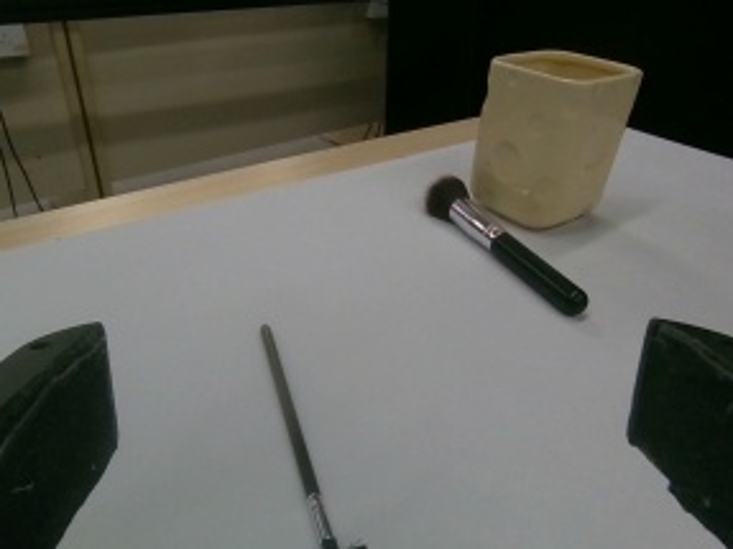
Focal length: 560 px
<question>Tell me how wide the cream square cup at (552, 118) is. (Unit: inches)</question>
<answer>Somewhere near 3.7 inches.</answer>
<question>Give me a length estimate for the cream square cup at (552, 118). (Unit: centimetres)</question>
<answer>Looks like 13.7 centimetres.</answer>
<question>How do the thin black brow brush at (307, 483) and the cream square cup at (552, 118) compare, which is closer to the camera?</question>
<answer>Pretty sure it's the thin black brow brush.</answer>
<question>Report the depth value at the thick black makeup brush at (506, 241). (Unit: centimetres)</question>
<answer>It's 36.9 centimetres away.</answer>
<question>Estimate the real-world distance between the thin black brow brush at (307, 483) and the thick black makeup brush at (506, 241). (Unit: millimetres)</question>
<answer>The distance is about 225 millimetres.</answer>
